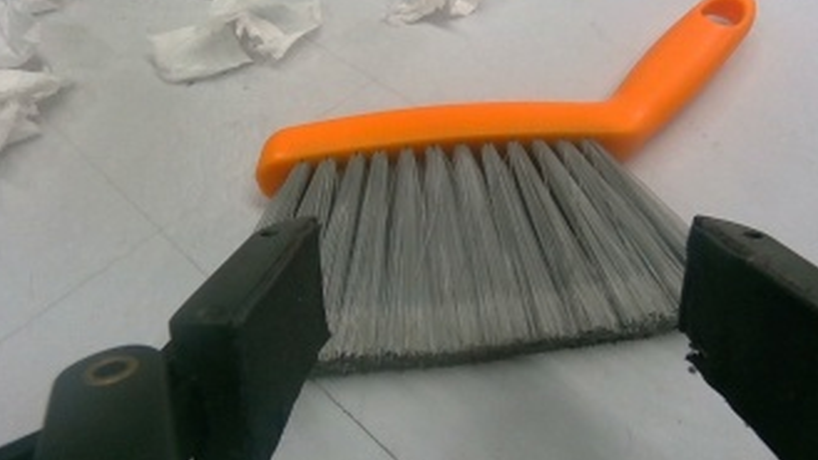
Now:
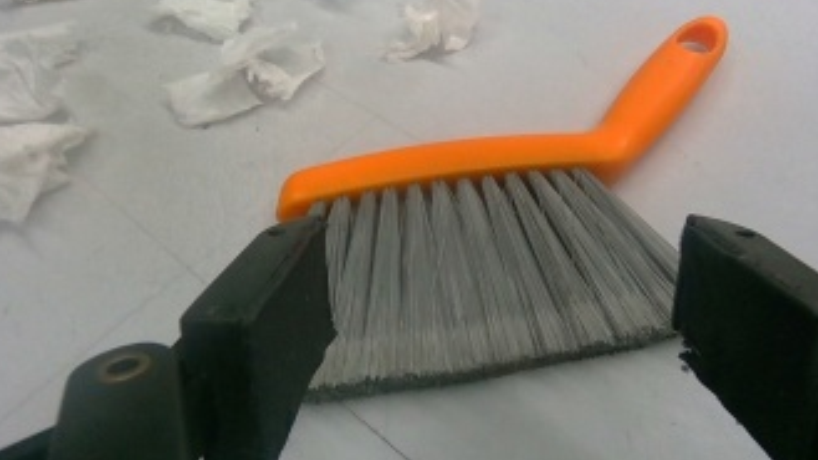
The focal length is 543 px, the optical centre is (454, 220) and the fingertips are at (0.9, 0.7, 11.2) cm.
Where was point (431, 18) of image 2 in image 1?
out of view
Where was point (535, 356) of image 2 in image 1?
[530, 340]
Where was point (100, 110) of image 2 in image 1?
[80, 61]
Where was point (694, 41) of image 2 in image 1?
[720, 13]
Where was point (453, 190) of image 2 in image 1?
[449, 157]
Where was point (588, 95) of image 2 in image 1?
[602, 65]
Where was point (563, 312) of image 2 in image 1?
[563, 293]
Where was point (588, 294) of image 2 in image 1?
[591, 275]
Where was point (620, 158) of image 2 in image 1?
[634, 131]
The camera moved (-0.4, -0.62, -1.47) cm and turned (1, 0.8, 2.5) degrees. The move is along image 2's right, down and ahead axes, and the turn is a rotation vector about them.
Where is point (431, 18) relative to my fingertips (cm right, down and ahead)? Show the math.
Same point in image 1: out of view, so can't triangulate
Estimated depth ~ 24.1 cm
Right of the camera = (x - centre x) * depth / focal length = (431 - 454) * 24.1 / 543 = -1.0 cm
Down from the camera = (y - centre y) * depth / focal length = (18 - 220) * 24.1 / 543 = -9.0 cm
Offset = (right, down, depth) - fingertips = (-1.0, -9.0, 24.1) - (0.9, 0.7, 11.2) = (-1.9, -9.7, 12.9) cm
Between the fingers? no
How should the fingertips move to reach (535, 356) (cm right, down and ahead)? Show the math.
Same point in image 1: (530, 340)
Lens distortion: small
Without the rotation = (530, 340) rotated by (-1, -0.8, -2.5) degrees = (528, 346)
Shift in y = 346 - 356 = -10 px
Pixels from centre = 346 - 220 = 126 px
Depth = (focal length * move down - pixels from centre * move ahead) / shift = (543 * (-0.62) - 126 * (-1.47)) / (-10) = (-336.66 - (-185.22)) / (-10) = -151.44 / (-10) = 15.1 cm
Right of the camera = (x - centre x) * depth / focal length = (535 - 454) * 15.1 / 543 = 2.3 cm
Down from the camera = (y - centre y) * depth / focal length = (356 - 220) * 15.1 / 543 = 3.8 cm
Offset = (right, down, depth) - fingertips = (2.3, 3.8, 15.1) - (0.9, 0.7, 11.2) = (1.4, 3.1, 3.9) cm
Between the fingers? no
